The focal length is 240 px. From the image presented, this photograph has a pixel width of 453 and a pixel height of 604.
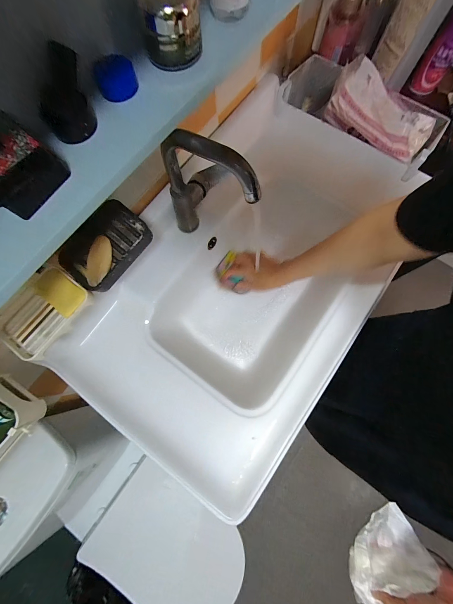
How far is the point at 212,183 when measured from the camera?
500 mm

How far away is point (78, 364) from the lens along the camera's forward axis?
1.549ft

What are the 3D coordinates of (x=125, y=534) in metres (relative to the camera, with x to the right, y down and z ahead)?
(-0.321, 0.746, 0.764)

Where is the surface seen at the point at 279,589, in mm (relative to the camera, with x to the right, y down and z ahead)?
(241, 1297, 1070)

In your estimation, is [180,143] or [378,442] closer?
[180,143]

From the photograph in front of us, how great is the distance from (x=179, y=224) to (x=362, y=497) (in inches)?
53.98

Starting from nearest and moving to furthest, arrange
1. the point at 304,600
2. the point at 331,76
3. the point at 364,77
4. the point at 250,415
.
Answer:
the point at 250,415, the point at 364,77, the point at 331,76, the point at 304,600

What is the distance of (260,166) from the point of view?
1.987 ft

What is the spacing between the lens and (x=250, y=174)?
1.033 feet

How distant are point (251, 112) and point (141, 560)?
4.318 feet

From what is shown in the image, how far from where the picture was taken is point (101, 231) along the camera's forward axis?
411 mm

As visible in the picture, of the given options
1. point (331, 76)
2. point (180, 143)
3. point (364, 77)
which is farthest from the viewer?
point (331, 76)

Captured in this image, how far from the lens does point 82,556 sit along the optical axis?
2.344ft

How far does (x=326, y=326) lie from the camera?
494 millimetres

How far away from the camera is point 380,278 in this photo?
49.2 centimetres

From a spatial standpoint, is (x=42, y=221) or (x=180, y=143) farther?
(x=180, y=143)

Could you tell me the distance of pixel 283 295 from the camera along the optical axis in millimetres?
631

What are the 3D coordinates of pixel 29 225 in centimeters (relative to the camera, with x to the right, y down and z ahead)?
(-20.2, -7.9, 24.8)

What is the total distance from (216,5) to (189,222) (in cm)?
29.5

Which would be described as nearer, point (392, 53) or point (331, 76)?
point (392, 53)

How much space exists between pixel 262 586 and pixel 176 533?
67.1cm

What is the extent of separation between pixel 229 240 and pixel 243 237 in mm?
41

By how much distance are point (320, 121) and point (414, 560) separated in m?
0.879
